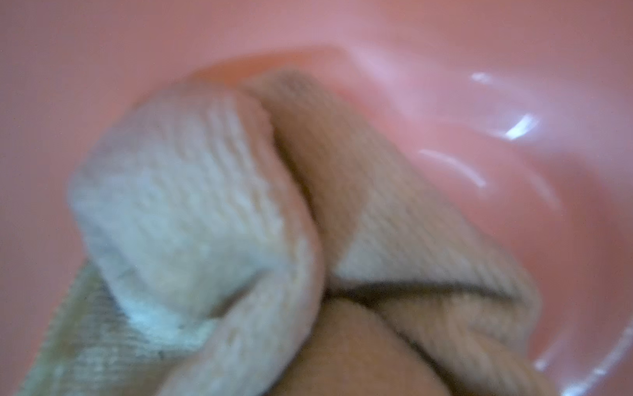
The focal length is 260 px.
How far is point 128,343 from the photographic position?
7.9cm

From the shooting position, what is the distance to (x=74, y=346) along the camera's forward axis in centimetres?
8.0

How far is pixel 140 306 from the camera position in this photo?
3.05 inches

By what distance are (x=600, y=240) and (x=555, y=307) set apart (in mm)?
32

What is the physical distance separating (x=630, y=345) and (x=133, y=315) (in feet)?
0.612

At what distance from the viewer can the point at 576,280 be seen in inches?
4.14

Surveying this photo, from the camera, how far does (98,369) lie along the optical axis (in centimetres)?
7.7

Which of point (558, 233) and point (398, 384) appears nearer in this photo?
point (398, 384)

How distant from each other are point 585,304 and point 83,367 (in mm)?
183

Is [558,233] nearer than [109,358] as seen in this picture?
No

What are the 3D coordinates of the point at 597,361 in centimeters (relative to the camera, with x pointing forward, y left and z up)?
(10.2, -11.8, -6.4)

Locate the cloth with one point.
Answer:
(233,220)

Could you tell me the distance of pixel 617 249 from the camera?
0.337 ft

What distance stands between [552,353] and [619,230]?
0.055m

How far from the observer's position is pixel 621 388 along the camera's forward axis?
0.326 ft

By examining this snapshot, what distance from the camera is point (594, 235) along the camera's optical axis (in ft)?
0.342

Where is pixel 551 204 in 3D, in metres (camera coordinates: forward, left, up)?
(0.106, -0.099, -0.003)
